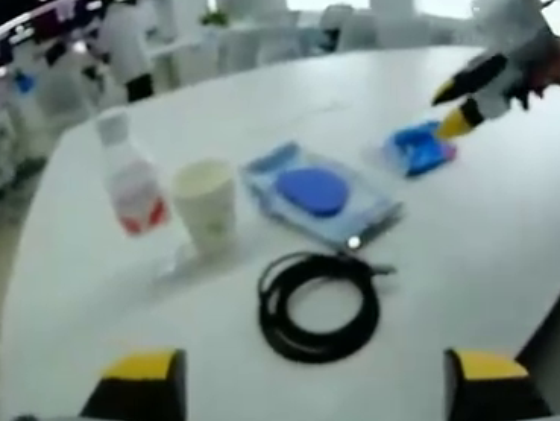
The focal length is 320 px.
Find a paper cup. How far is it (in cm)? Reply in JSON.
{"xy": [204, 184], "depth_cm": 30.0}
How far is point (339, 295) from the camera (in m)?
0.289
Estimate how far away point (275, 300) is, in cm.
28.0
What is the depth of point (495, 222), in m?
0.352
